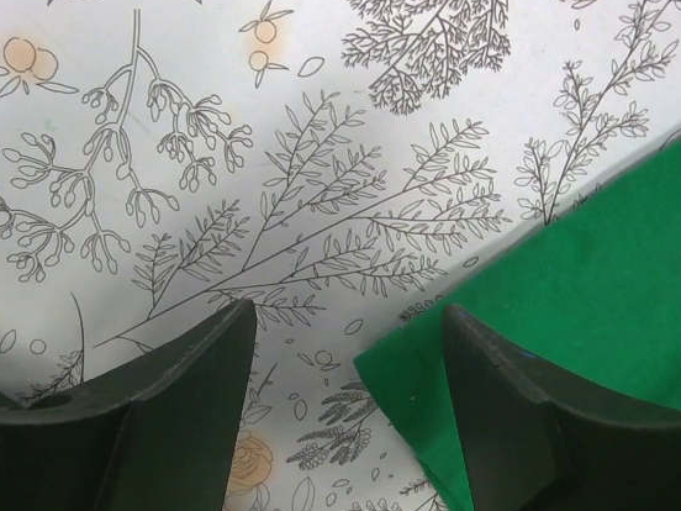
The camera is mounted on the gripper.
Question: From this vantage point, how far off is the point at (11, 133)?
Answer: 16.3 cm

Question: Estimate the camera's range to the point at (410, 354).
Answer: 16.8 cm

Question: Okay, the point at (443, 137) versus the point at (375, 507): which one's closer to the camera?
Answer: the point at (443, 137)

